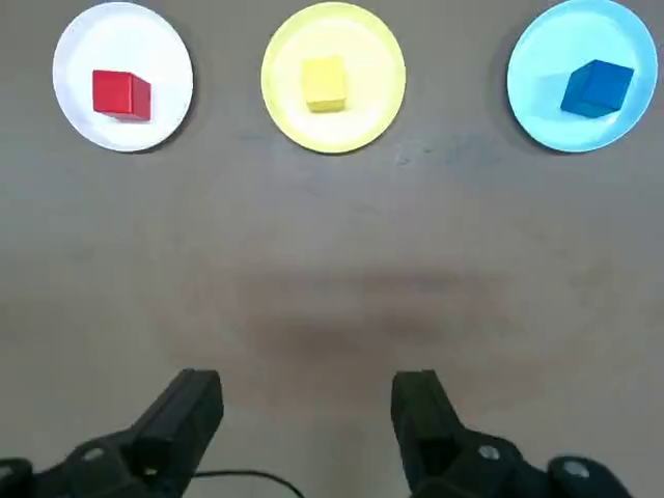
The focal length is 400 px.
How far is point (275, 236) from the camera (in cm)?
55.8
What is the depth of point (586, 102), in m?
0.479
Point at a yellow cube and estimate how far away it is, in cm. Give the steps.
Location: (324, 77)
Edges: (321, 58), (327, 111)
Size in pixels = sqrt((327 - 321)^2 + (111 - 58)^2) = 53 px
Physical size: about 6.1 cm
Distance from the camera = focal length * physical size / size in pixels = 400 * 6.1 / 53 = 46.0 cm
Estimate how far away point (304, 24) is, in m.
0.512
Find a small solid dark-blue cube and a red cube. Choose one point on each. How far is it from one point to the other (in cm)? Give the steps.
Small solid dark-blue cube: pixel (598, 85), depth: about 47.2 cm
Red cube: pixel (120, 95), depth: about 48.7 cm
Difference across the image: about 57.4 cm
Depth difference = 48.7 - 47.2 = 1.5 cm
Total distance = sqrt(difference across the image^2 + depth difference^2) = sqrt(57.4^2 + 1.5^2) = 57.4 cm
